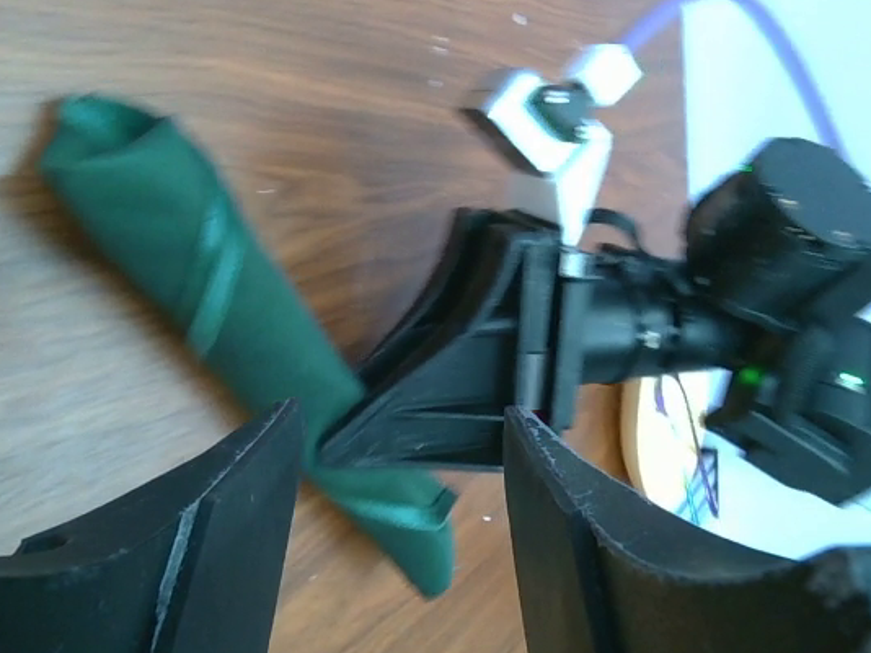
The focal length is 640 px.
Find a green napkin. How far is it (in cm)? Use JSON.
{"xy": [137, 183], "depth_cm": 19.6}
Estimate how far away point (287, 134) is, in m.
0.277
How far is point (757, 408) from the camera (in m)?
0.270
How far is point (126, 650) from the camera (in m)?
0.061
